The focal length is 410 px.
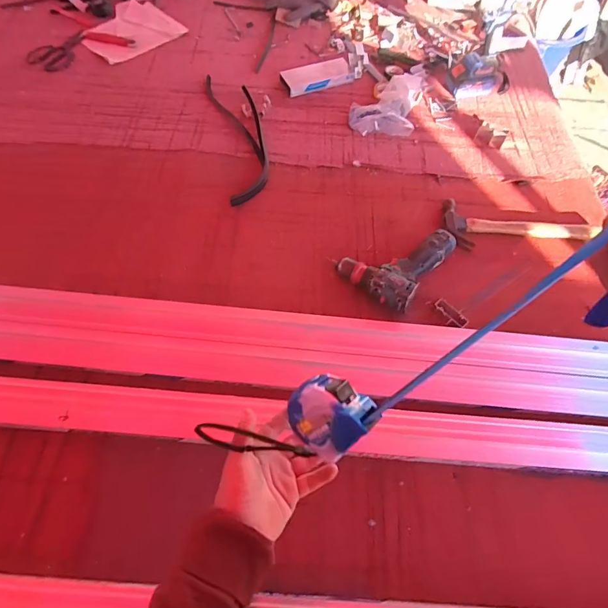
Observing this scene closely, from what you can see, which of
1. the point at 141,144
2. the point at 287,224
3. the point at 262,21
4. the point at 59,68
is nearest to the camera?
the point at 287,224

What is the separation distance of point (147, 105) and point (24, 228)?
0.42 m

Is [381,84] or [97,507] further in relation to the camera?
[381,84]

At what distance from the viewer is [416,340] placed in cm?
70.7

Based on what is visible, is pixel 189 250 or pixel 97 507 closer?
pixel 97 507

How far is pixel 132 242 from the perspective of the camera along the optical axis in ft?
2.69

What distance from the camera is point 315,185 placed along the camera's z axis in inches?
36.01

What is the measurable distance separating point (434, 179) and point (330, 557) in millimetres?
803

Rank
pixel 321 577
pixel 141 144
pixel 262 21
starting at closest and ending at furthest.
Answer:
pixel 321 577, pixel 141 144, pixel 262 21

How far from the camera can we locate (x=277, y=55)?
1.12 metres

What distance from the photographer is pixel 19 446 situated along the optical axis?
24.25 inches

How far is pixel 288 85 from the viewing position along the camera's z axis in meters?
1.04

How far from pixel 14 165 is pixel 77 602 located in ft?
2.91

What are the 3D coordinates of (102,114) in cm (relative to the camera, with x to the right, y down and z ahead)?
(-48.6, -45.7, 98.2)

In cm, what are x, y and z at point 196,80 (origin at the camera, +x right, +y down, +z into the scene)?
(-28.2, -58.5, 106.3)

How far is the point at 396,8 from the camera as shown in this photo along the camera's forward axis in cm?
128.1

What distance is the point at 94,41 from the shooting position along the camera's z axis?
110.8 cm

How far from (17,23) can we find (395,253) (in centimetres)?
122.5

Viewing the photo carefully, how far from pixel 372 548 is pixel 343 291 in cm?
42.1

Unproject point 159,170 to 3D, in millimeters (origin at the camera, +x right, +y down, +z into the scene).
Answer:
(-325, -301, 915)

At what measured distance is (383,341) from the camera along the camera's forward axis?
72.4 centimetres

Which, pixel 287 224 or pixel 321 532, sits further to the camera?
pixel 287 224

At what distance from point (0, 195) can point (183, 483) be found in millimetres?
766
